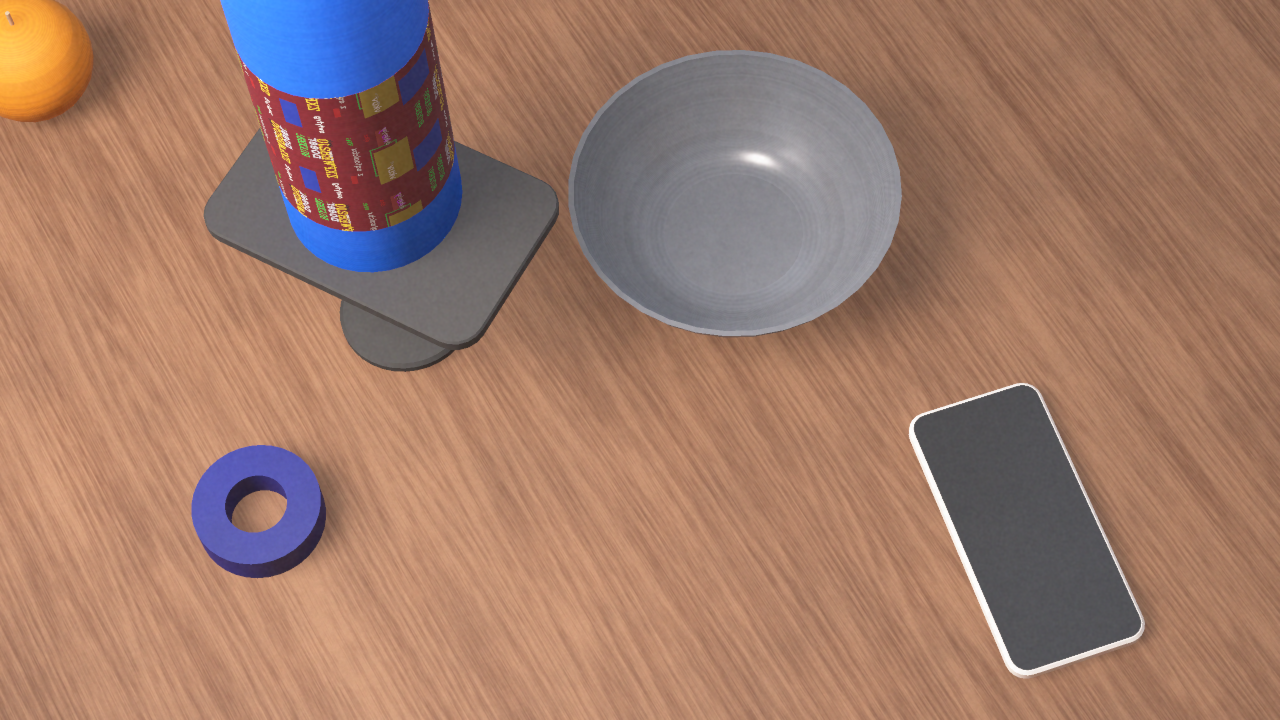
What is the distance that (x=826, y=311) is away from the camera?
1.225 m

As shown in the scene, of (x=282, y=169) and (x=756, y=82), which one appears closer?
(x=282, y=169)

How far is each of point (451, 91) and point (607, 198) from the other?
12.8 centimetres

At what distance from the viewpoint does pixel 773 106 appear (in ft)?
4.305

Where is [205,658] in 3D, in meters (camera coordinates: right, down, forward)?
(-0.220, 0.151, 1.203)

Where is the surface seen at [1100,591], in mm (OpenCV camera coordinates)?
(232, 117, 1196)

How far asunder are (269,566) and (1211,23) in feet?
2.015

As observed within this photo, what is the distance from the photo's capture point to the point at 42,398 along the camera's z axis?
1273 millimetres

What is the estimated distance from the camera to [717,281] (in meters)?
1.289

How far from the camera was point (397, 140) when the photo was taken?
1.079 m

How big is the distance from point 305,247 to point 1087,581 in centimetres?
42.6

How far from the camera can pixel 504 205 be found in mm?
1186

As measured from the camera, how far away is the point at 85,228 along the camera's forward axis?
1320 mm

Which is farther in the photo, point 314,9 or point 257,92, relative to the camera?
point 257,92

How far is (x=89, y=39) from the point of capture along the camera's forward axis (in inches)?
52.60

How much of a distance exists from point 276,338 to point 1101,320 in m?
0.444

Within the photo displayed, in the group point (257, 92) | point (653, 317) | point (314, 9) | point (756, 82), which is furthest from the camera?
point (756, 82)
